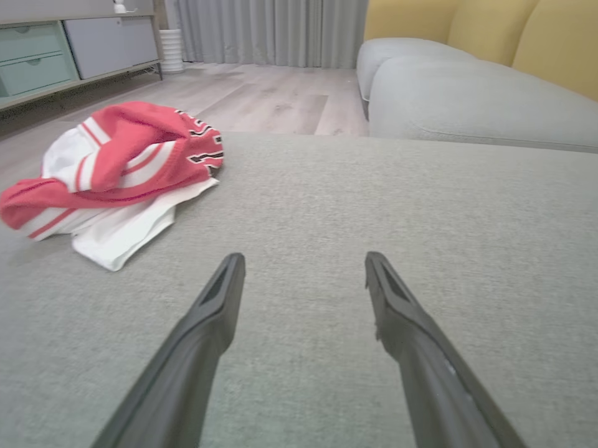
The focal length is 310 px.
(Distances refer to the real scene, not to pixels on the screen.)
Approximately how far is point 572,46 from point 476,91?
64.2 cm

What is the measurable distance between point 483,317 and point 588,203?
0.597 ft

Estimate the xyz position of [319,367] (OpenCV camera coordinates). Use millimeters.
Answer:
(10, 70, 145)

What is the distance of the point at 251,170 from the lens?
309mm

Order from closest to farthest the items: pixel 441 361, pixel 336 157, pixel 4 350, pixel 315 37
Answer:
pixel 441 361, pixel 4 350, pixel 336 157, pixel 315 37

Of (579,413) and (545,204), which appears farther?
(545,204)

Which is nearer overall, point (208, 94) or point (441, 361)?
point (441, 361)

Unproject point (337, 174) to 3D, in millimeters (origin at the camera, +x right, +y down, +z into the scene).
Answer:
(38, -48, 298)

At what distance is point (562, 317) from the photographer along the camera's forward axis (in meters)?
0.160

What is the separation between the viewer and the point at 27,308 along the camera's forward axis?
0.177 metres

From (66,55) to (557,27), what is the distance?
2.364m

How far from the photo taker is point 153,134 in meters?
0.249

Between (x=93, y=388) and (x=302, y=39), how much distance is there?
12.296ft

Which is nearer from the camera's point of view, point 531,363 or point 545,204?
point 531,363

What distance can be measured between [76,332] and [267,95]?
7.538ft

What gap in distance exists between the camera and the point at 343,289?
7.08 inches

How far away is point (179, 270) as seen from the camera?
196mm

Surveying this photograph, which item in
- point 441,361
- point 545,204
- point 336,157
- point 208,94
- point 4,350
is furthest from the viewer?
point 208,94

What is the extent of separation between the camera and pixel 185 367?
0.065 metres

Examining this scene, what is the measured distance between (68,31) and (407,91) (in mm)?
1961

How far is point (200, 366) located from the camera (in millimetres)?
69

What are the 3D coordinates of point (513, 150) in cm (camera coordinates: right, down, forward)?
(25.8, -8.9, 36.1)

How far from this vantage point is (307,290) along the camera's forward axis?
0.180 metres
